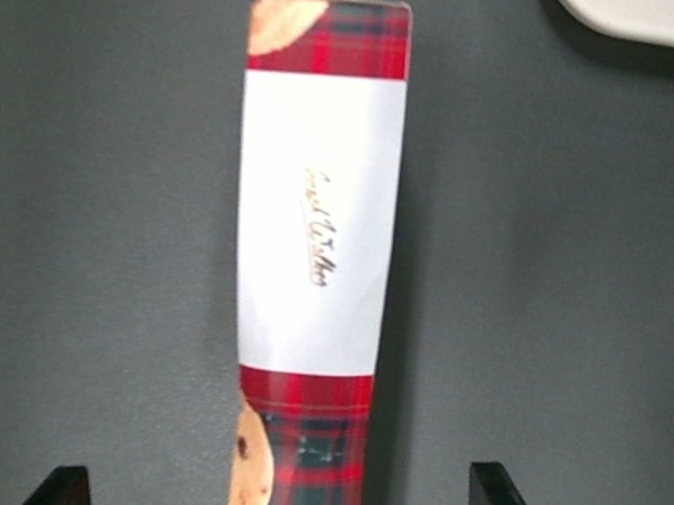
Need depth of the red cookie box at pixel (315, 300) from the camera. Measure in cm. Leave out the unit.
15.4
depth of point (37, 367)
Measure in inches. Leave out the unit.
9.8
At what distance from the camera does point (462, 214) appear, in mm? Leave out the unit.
238
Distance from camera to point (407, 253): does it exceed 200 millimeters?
yes
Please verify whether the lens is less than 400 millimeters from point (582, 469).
yes
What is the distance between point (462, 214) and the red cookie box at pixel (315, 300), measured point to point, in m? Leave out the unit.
0.101
